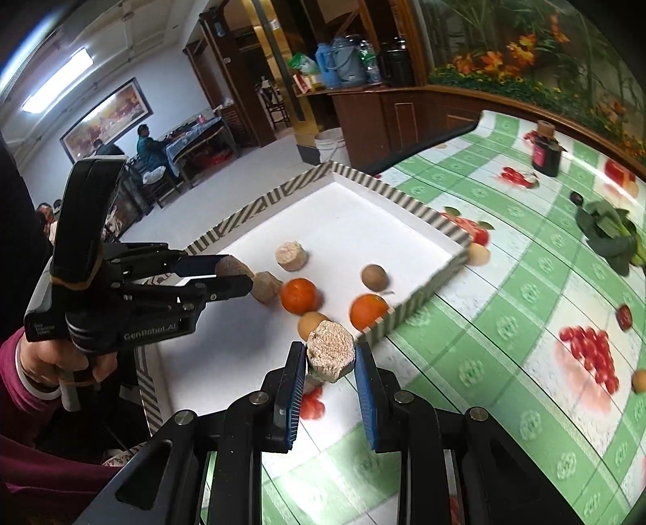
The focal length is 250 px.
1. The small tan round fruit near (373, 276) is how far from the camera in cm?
About 21.0 centimetres
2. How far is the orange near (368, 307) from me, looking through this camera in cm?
About 18.3 centimetres
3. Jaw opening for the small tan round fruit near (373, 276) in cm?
About 2.5 centimetres
